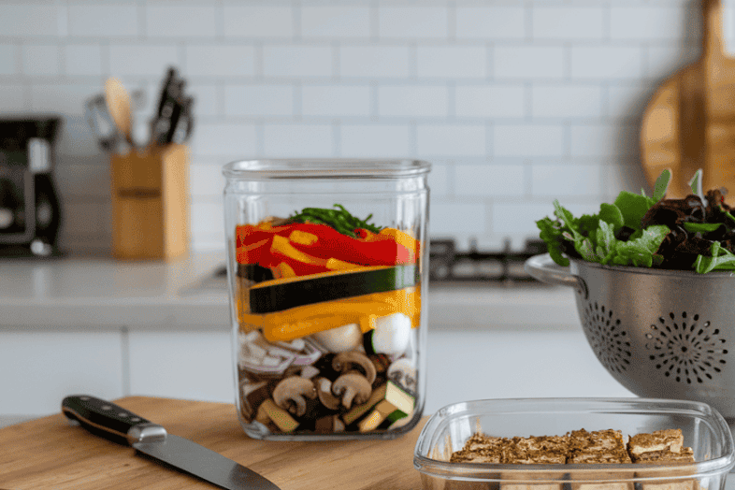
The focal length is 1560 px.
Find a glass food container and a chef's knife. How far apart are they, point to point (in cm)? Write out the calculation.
Glass food container: at (570, 486), depth ≈ 98.1 cm
Chef's knife: at (166, 447), depth ≈ 117.1 cm
Gap in the image plane ≈ 30.3 cm
Depth gap = 117.1 - 98.1 = 19.0 cm
Straight-line distance = √(gap in the image plane² + depth gap²) = √(30.3² + 19.0²) = 35.8 cm
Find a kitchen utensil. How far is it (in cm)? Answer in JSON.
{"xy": [714, 337], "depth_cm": 114.5}
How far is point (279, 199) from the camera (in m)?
1.223
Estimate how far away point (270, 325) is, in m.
1.183
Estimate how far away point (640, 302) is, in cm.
116.0
